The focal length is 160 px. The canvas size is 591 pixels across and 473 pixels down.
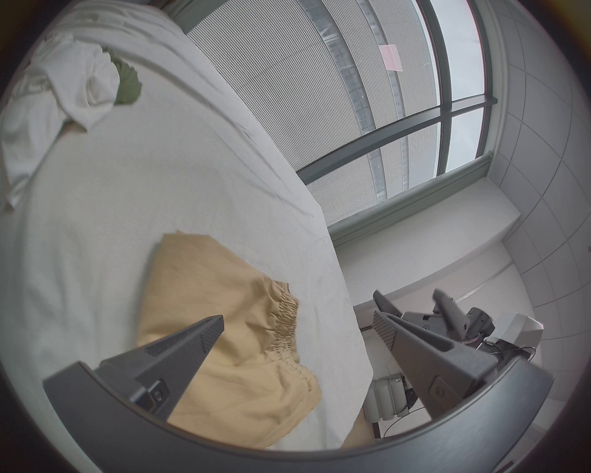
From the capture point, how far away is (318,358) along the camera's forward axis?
0.318m

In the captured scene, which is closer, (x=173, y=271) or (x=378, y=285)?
(x=173, y=271)

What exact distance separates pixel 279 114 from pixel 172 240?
3.759ft

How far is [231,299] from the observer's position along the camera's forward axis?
0.158m

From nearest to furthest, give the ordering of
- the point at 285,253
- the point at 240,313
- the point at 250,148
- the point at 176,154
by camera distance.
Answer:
1. the point at 240,313
2. the point at 176,154
3. the point at 285,253
4. the point at 250,148

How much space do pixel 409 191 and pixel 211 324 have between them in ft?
6.552

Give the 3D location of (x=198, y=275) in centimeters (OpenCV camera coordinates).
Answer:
(-9.5, 3.8, 14.0)

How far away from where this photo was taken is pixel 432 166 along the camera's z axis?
1343 mm

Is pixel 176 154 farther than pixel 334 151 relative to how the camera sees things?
No

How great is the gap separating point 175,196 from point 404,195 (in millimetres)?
1926

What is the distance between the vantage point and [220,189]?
0.277 m

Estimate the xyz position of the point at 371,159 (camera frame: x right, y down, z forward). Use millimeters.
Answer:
(672, -675, 1233)

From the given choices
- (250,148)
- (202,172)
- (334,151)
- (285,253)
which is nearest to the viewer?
(202,172)

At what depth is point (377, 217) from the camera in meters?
1.674

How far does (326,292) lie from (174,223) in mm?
540

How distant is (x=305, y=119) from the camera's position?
98.3 centimetres

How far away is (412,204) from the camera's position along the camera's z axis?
1.593 meters

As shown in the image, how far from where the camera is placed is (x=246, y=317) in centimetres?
17.3

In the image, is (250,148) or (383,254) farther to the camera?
(383,254)

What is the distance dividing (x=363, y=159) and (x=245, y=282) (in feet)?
4.669

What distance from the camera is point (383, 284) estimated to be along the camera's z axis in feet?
5.371

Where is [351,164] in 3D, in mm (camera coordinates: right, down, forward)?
(487, -622, 1254)

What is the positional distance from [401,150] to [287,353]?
5.525 ft
